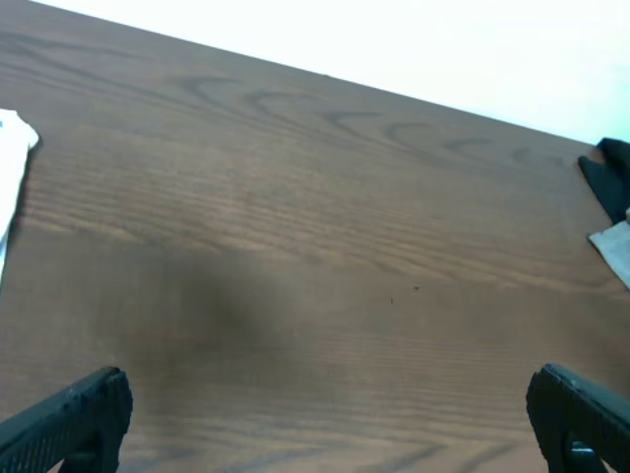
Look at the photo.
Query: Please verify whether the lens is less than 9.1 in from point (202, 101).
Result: nope
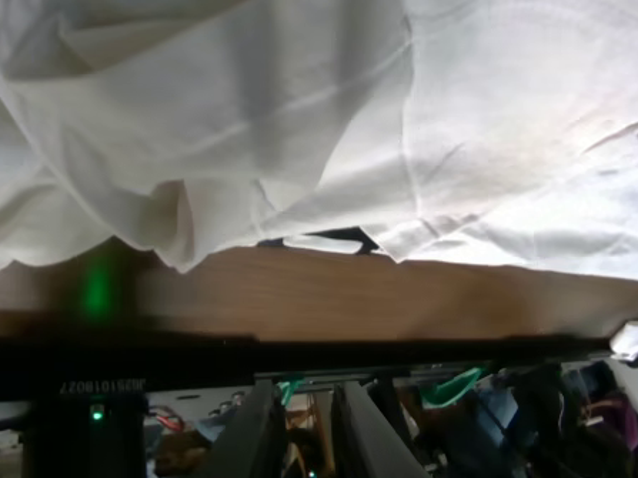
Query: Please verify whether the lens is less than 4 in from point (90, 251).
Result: nope
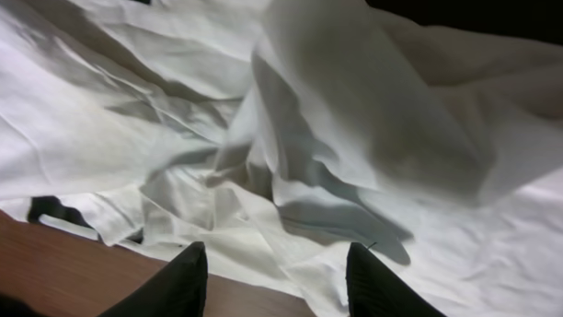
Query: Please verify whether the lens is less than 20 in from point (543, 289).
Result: yep
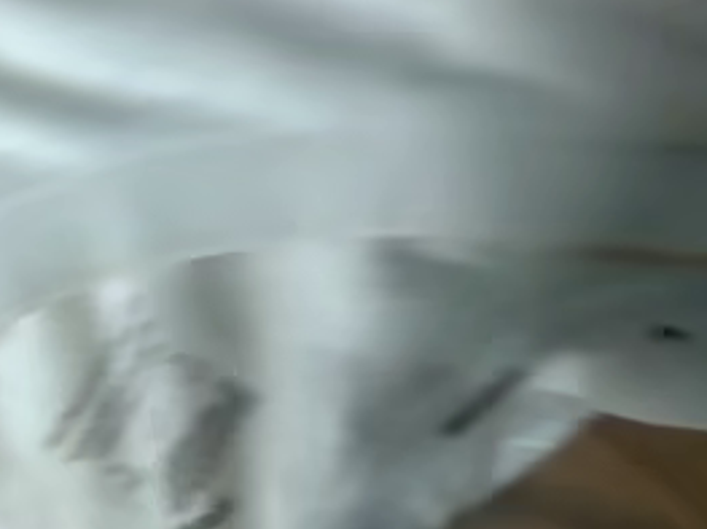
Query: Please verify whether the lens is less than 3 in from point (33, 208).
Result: nope
